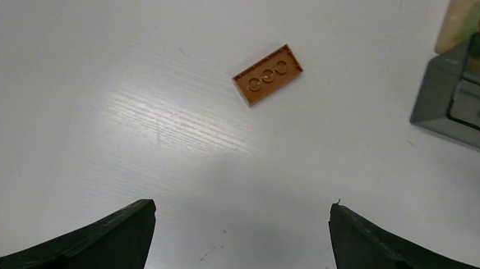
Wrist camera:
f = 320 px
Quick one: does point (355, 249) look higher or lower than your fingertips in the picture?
lower
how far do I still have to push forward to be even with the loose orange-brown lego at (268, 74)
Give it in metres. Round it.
0.20
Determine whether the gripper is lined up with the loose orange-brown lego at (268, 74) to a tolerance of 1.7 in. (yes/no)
no
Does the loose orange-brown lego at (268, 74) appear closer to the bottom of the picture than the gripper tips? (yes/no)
no
